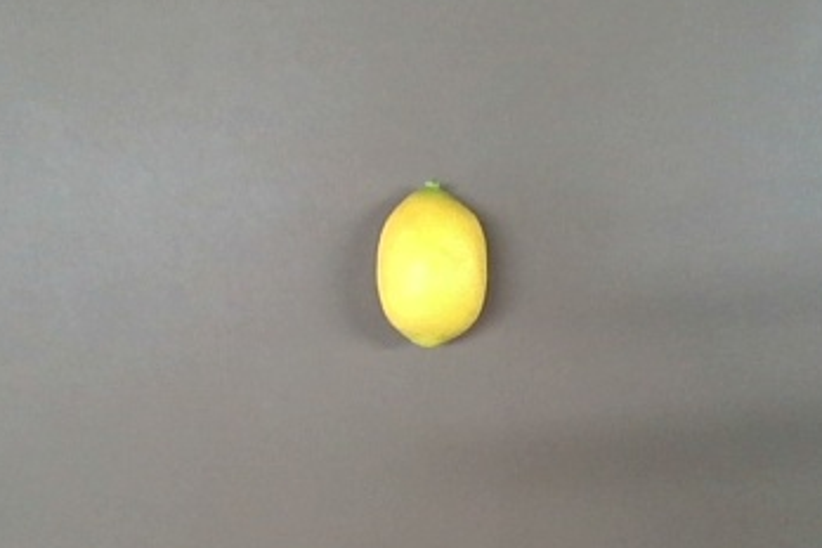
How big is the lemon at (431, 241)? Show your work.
Physical size ≈ 9.1 cm
Endpoints: (431, 183), (431, 346)
Size in the image = 346 − 183 = 163 px
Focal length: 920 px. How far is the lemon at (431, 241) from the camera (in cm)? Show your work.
Depth = focal length × physical size ÷ size in the image = 920 × 9.1 ÷ 163 = 51.4 cm
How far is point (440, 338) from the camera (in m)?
0.522
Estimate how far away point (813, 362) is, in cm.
55.4
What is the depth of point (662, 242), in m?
0.548
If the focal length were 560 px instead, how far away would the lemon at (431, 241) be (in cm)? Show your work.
Depth = focal length × physical size ÷ size in the image = 560 × 9.1 ÷ 163 = 31.3 cm
